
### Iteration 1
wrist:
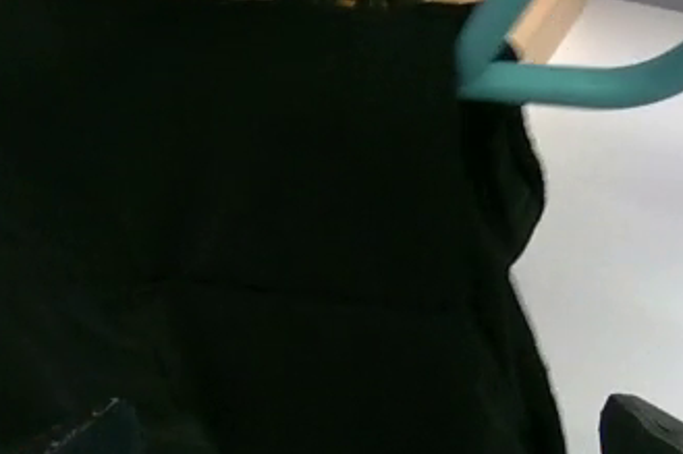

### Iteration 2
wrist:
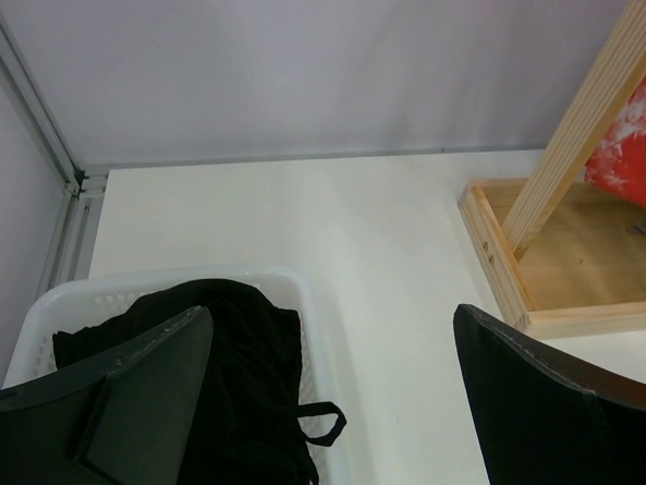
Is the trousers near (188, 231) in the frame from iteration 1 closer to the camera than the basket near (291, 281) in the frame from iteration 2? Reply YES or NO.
YES
